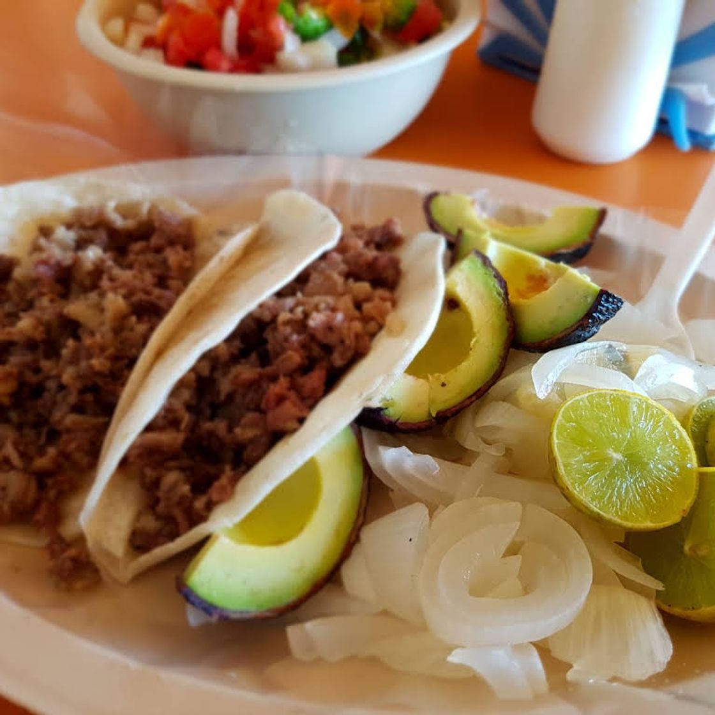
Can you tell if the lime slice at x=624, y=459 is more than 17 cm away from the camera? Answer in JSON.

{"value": true}

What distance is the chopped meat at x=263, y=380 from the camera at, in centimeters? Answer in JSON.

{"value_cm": 31.3}

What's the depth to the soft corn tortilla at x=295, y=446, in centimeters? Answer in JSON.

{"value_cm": 28.7}

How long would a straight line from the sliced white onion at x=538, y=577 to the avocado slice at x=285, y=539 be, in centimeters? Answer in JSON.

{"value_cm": 6.8}

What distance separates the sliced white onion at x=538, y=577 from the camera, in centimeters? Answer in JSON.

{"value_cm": 28.0}

